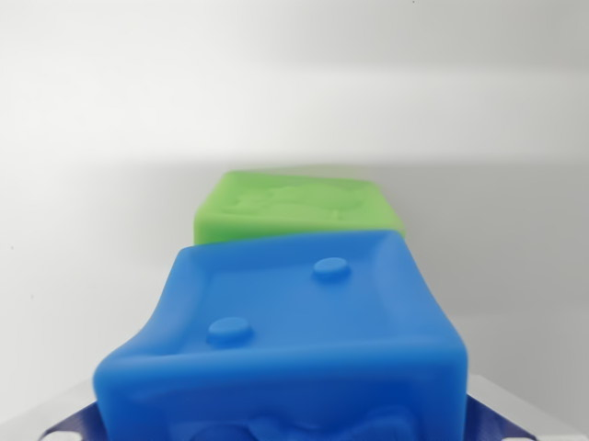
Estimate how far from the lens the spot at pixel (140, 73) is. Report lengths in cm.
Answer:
15.1 cm or so.
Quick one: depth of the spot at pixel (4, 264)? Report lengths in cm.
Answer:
Around 17.1 cm.
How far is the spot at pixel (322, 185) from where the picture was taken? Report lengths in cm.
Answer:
The depth is 15.4 cm.
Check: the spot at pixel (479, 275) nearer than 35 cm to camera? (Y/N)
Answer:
Y.
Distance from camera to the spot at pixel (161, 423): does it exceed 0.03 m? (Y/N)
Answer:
Y.
